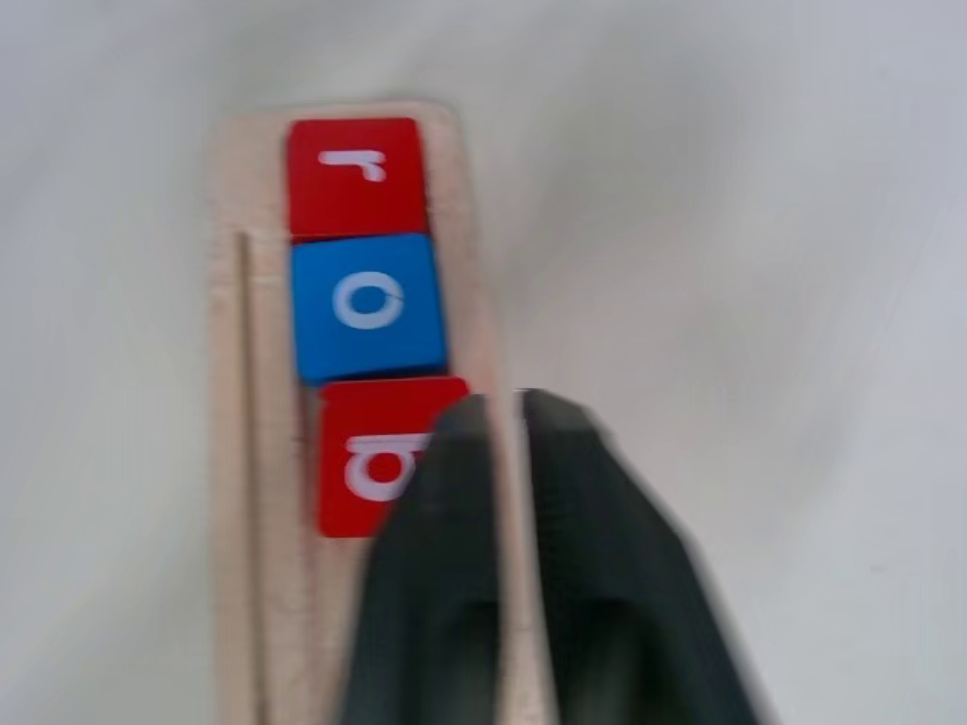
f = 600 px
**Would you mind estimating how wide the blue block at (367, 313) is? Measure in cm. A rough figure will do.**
3 centimeters

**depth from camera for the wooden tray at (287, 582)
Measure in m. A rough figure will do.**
0.12 meters

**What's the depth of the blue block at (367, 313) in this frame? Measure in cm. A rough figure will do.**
13 centimeters

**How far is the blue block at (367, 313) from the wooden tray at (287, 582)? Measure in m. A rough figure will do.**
0.06 meters

